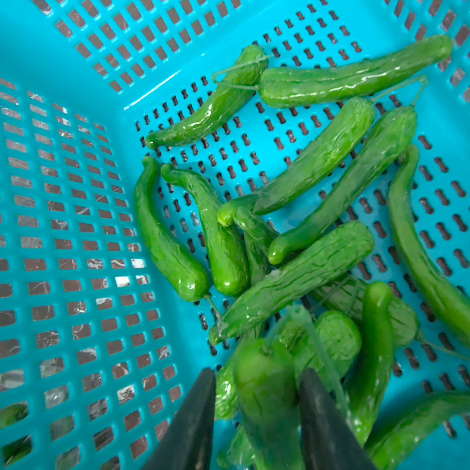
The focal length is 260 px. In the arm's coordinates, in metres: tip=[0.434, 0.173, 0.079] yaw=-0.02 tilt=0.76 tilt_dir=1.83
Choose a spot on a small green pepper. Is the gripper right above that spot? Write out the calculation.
Small green pepper: pixel (264, 391)
Where the gripper would land: (257, 382)
Offset right in the picture ≈ 0.005 m
Offset up in the picture ≈ 0.001 m
Picture right, in the arm's axes = (cos(yaw), sin(yaw)) = (cos(-0.02), sin(-0.02)) = (1.000, -0.020)
Picture up, in the arm's axes = (-sin(yaw), cos(yaw)) = (0.020, 1.000)
Move = offset right * picture right + offset up * picture up = 0.005 * (1.000, -0.020) + 0.001 * (0.020, 1.000) = (0.005, 0.001) m
New position = tip + move = (0.434, 0.173) + (0.005, 0.001) = (0.439, 0.174) m
Length of the move = sqrt(0.005^2 + 0.001^2) = 0.005 m
Lined up (within 0.02 m)? 0.005 < 0.02, so yes
